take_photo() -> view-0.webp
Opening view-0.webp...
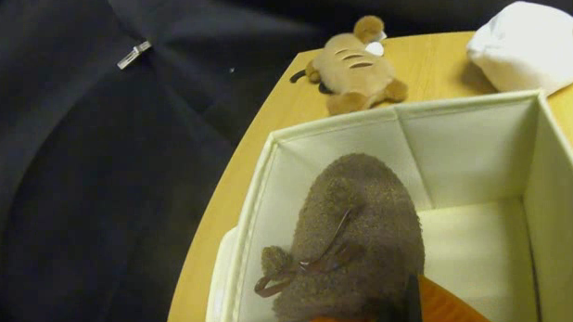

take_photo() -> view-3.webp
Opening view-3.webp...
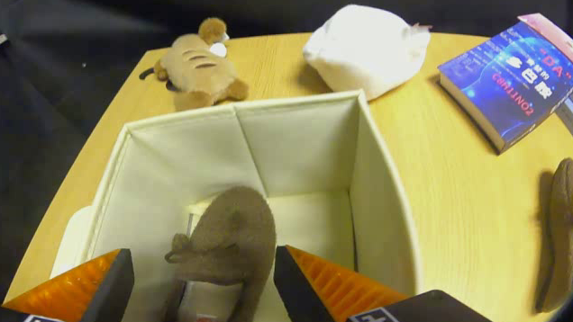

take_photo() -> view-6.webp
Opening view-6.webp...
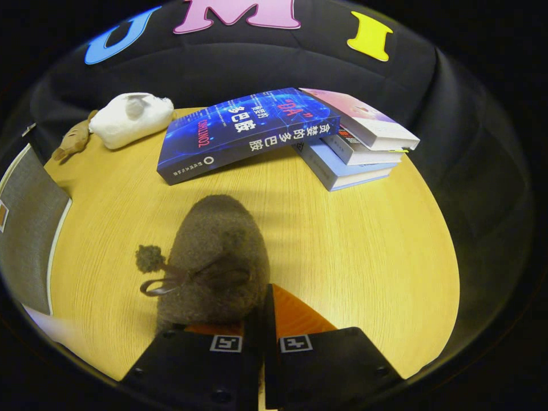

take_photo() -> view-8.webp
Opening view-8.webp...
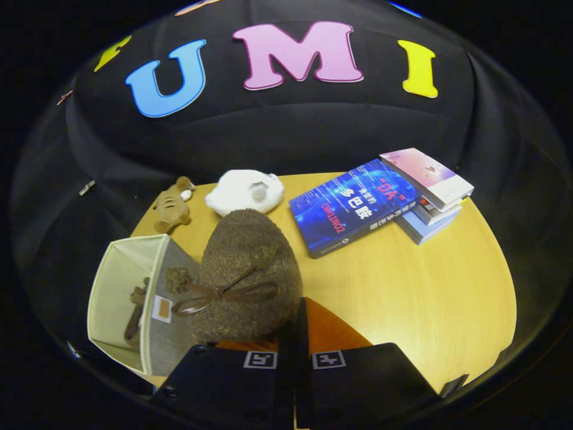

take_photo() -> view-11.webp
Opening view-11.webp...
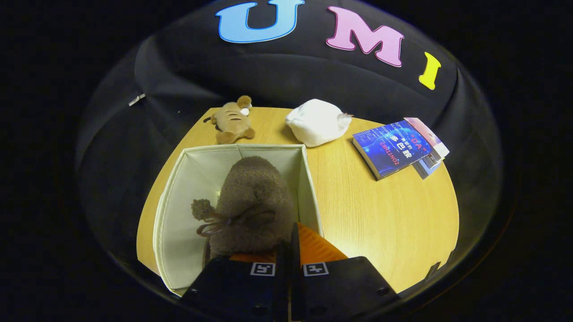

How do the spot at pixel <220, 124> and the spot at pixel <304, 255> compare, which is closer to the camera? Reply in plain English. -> Between the spot at pixel <220, 124> and the spot at pixel <304, 255>, the one more in the foreground is the spot at pixel <304, 255>.
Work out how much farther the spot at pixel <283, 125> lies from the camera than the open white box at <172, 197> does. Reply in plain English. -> Compared with the open white box at <172, 197>, the spot at pixel <283, 125> is farther from the lens by 32.8 cm.
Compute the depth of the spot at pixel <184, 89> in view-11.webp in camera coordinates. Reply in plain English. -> The camera sees the spot at pixel <184, 89> in view-11.webp at a depth of 48.3 cm.
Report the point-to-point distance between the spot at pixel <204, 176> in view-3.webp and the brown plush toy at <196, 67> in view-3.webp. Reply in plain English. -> Taking depth into account, the spot at pixel <204, 176> in view-3.webp and the brown plush toy at <196, 67> in view-3.webp are 25.2 cm apart.
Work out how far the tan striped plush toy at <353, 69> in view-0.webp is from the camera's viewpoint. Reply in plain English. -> Judging by eye, the tan striped plush toy at <353, 69> in view-0.webp is 42.4 cm from the camera.
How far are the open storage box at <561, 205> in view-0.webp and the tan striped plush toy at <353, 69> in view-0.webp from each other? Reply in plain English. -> The tan striped plush toy at <353, 69> in view-0.webp lies at a distance from the open storage box at <561, 205> in view-0.webp of about 36.2 cm.
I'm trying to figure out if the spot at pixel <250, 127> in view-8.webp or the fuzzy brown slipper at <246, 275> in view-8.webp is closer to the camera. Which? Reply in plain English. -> Of the spot at pixel <250, 127> in view-8.webp and the fuzzy brown slipper at <246, 275> in view-8.webp, the one in front from the camera's view is the fuzzy brown slipper at <246, 275> in view-8.webp.
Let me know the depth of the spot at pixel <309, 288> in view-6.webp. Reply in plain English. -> The range from the camera to the spot at pixel <309, 288> in view-6.webp is 17.1 cm.
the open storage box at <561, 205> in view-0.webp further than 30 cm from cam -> No
